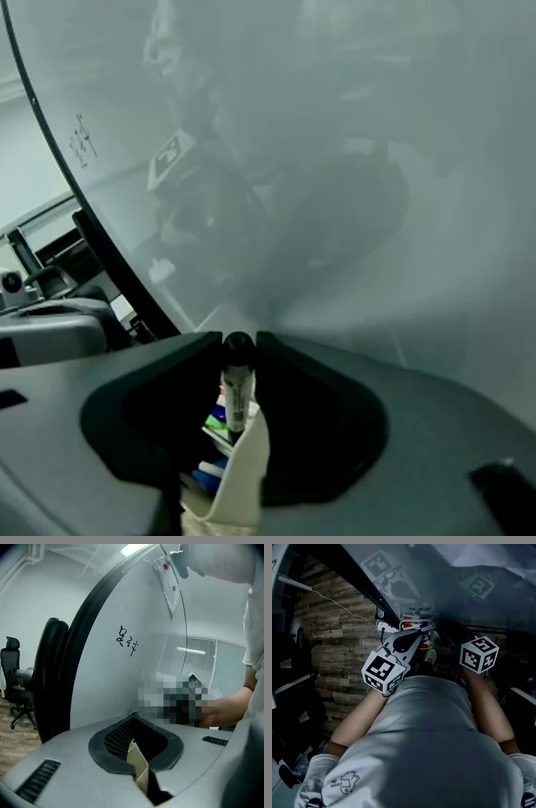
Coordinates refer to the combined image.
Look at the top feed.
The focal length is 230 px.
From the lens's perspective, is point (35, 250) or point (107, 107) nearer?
point (107, 107)

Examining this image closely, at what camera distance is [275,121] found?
0.048 m

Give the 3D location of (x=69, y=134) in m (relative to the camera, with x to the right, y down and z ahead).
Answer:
(-0.139, -0.088, 0.106)

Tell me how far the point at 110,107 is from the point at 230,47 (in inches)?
2.90

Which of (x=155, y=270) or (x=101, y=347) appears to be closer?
(x=101, y=347)

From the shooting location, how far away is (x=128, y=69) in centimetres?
5.5

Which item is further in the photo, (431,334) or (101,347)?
(101,347)

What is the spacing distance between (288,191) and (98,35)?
0.348 feet

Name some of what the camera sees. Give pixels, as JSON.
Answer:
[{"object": "tray", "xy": [239, 481]}, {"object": "black-capped marker", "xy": [236, 388]}]

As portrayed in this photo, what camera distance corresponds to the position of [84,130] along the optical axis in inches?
3.65

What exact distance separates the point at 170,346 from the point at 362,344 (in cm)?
7.3

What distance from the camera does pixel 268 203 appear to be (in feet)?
0.218

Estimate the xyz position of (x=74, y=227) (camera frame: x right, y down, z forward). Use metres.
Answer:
(-1.806, -0.310, 1.667)

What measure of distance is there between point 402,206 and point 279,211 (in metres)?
0.033

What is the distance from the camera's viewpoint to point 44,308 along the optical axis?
13.2 centimetres

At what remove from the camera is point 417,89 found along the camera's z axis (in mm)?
29

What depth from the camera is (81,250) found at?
1.761 m

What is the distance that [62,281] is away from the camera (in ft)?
2.987
